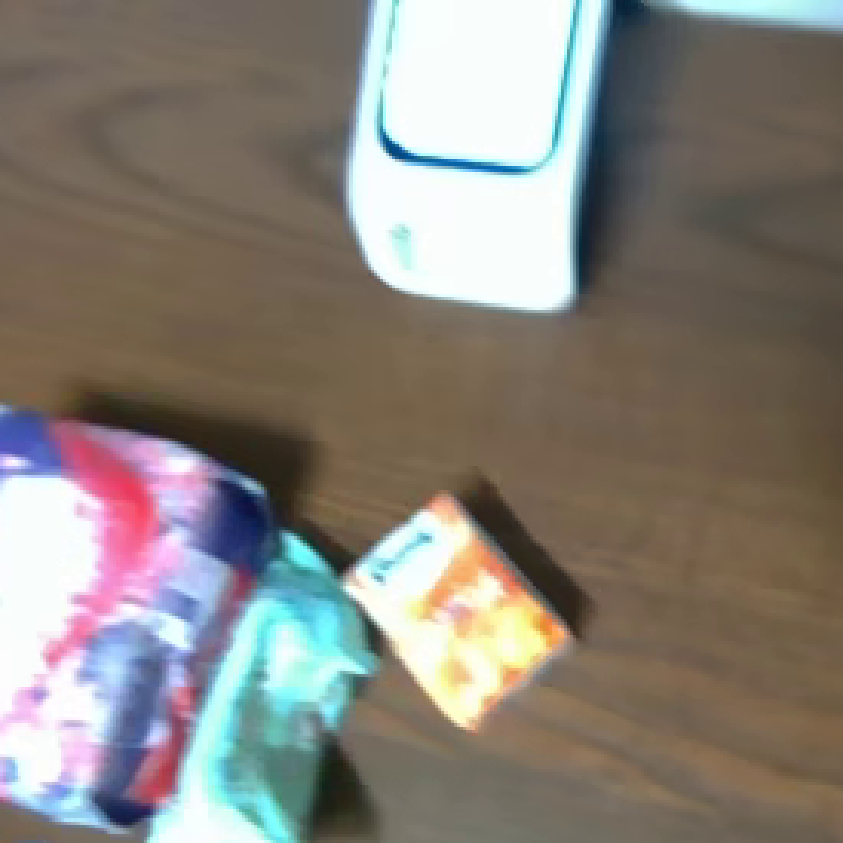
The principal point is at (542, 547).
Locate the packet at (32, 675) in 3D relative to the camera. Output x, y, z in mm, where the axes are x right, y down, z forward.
(-173, 44, 335)

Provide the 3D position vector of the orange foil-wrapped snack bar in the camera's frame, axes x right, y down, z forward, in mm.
(-25, 30, 359)

